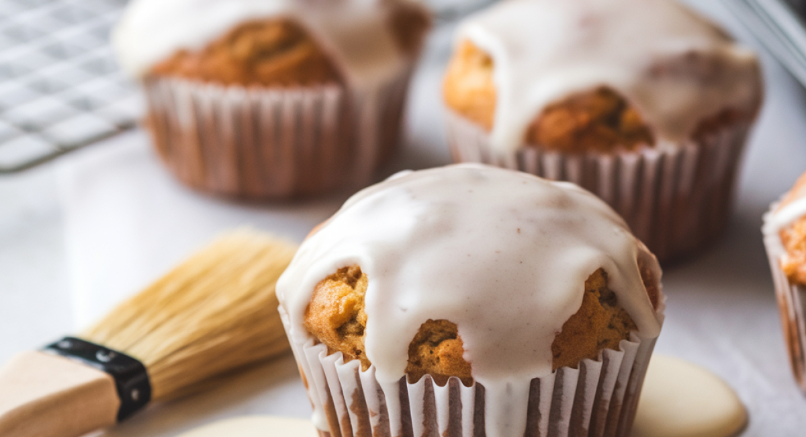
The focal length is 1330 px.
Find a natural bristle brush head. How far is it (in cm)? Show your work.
Pixel: (204, 314)
Opposite edges: (131, 355), (295, 249)
Size in the image = sqrt((295 - 131)^2 + (355 - 249)^2) = 195 px
Actual size: about 4.2 cm
Depth = focal length * actual size / size in the image = 1330 * 4.2 / 195 = 28.6 cm
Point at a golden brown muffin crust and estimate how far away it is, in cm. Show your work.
Pixel: (444, 337)
Opposite edges: (306, 327), (657, 306)
Size in the image = sqrt((657 - 306)^2 + (327 - 306)^2) = 352 px
Actual size: about 6.3 cm
Depth = focal length * actual size / size in the image = 1330 * 6.3 / 352 = 23.8 cm
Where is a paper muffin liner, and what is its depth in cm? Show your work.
Pixel: (636, 181)
Opposite edges: (450, 144), (730, 200)
Size in the image = sqrt((730 - 450)^2 + (200 - 144)^2) = 286 px
Actual size: about 6.8 cm
Depth = focal length * actual size / size in the image = 1330 * 6.8 / 286 = 31.6 cm
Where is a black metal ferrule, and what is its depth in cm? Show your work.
Pixel: (112, 366)
Opposite edges: (64, 338), (150, 399)
Size in the image = sqrt((150 - 64)^2 + (399 - 338)^2) = 105 px
Actual size: about 2.1 cm
Depth = focal length * actual size / size in the image = 1330 * 2.1 / 105 = 26.6 cm
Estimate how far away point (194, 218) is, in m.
0.355
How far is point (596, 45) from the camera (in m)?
0.309
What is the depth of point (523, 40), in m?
0.316
